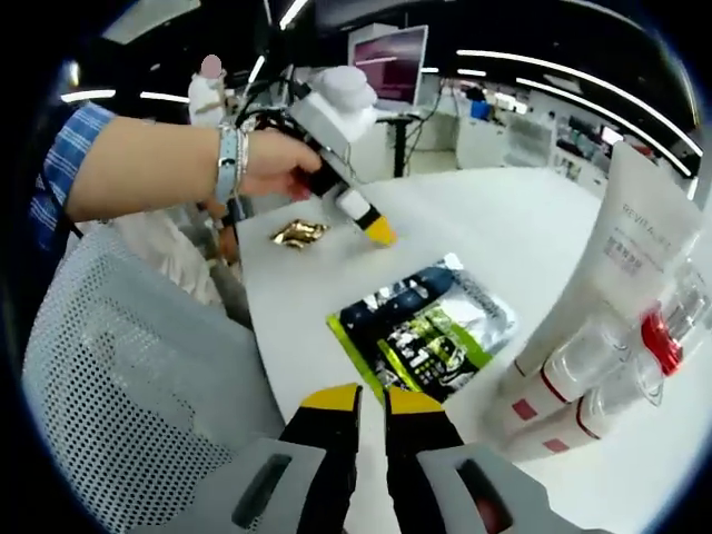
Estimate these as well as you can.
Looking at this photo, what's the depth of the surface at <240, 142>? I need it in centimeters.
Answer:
15.4
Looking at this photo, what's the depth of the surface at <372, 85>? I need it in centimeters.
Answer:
52.2
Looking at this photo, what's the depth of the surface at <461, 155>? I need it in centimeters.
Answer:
253.4
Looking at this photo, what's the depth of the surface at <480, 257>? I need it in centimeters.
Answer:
27.6
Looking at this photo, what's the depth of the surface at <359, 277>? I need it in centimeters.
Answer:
25.0
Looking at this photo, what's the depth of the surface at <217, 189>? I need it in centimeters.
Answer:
16.7
